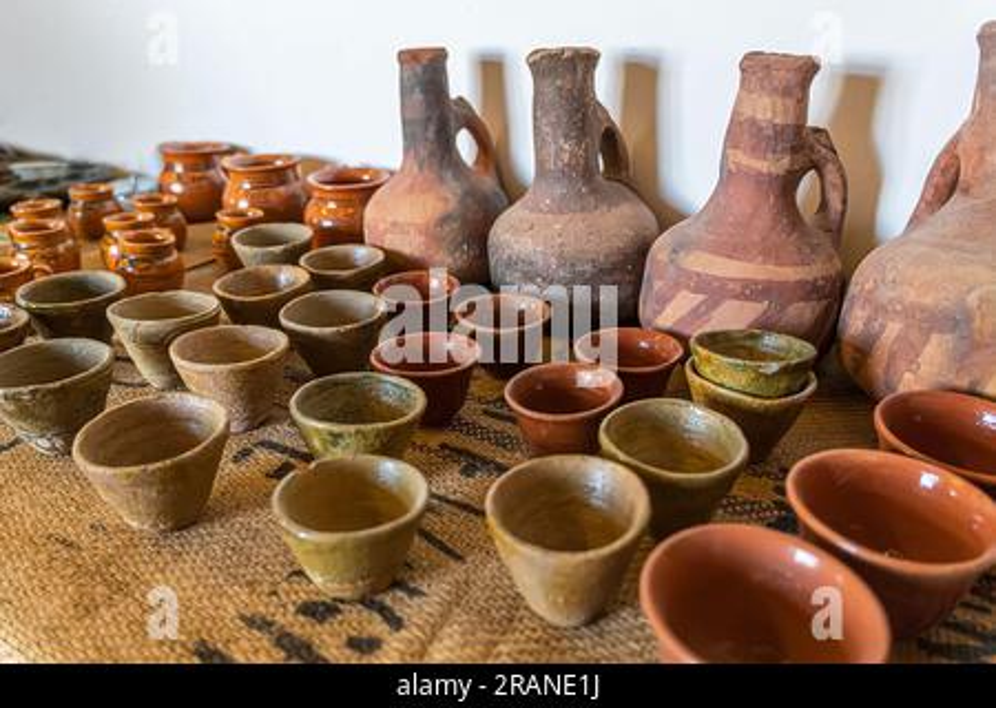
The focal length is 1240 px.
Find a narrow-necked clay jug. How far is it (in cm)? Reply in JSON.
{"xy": [758, 222], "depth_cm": 101.4}
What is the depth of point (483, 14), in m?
1.262
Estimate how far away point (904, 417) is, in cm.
90.7
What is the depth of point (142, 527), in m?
0.880
